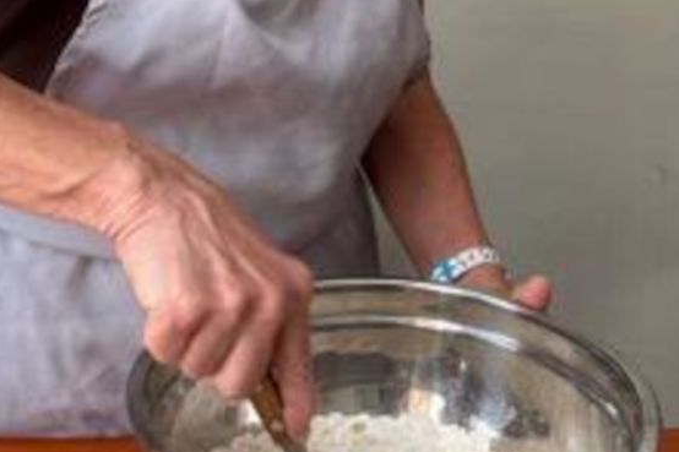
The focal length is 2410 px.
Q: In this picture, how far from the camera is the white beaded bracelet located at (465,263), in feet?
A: 5.5ft.
